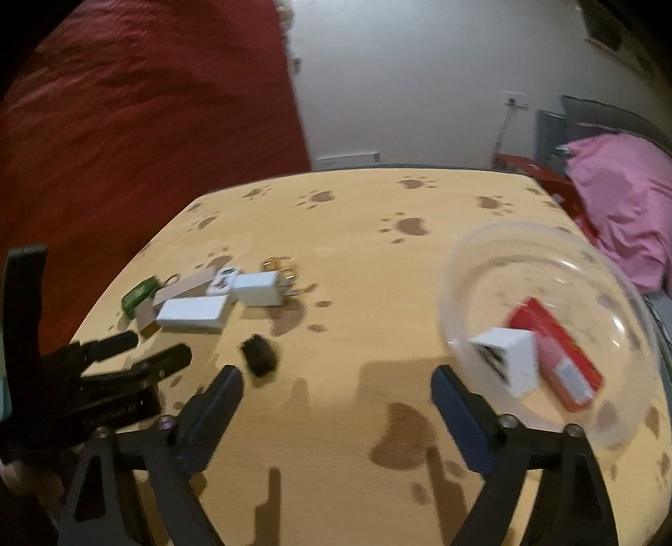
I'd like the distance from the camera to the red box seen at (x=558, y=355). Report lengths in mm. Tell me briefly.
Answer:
From the lens, the red box seen at (x=558, y=355) is about 119 millimeters away.
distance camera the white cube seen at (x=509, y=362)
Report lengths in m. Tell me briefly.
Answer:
The estimated depth of the white cube seen at (x=509, y=362) from the camera is 0.128 meters.
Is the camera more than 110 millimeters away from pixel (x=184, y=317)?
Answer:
yep
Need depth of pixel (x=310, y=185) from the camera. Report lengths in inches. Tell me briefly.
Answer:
The distance between the lens and pixel (x=310, y=185) is 18.0 inches.
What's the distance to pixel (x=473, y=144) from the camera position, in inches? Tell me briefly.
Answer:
The camera sees pixel (x=473, y=144) at a depth of 53.1 inches.
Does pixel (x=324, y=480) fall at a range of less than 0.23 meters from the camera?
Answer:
yep
